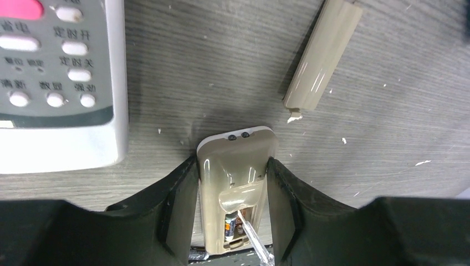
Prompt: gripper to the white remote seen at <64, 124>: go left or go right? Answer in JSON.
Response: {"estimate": "left"}

